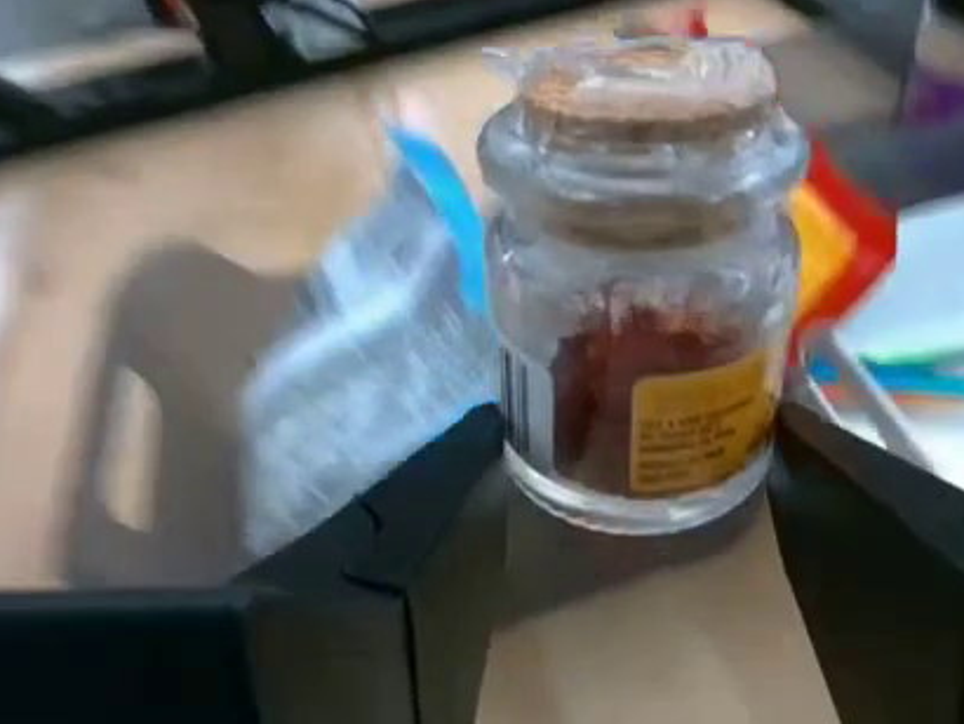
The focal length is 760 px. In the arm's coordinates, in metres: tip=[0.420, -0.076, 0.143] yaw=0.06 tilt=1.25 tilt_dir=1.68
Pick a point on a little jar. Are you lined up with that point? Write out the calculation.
Little jar: pixel (633, 278)
Going straight down, the gripper lands at: (634, 434)
Error right in the image ≈ 0.002 m
Error up in the image ≈ -0.013 m (as if seen from straight overhead; perspective puts the point's pixel above the landing spot)
Image right, in the arm's axes = (cos(yaw), sin(yaw)) = (cos(0.06), sin(0.06)) = (0.998, 0.060)
Image up, in the arm's axes = (-sin(yaw), cos(yaw)) = (-0.060, 0.998)
Move = error right * image right + error up * image up = 0.002 * (0.998, 0.060) + (-0.013) * (-0.060, 0.998) = (0.003, -0.013) m
Goal = tip + move = (0.420, -0.076) + (0.003, -0.013) = (0.423, -0.089) m
Distance to move = sqrt(0.003^2 + (-0.013)^2) = 0.013 m
Lined up (within 0.02 m)? 0.013 < 0.02, so yes
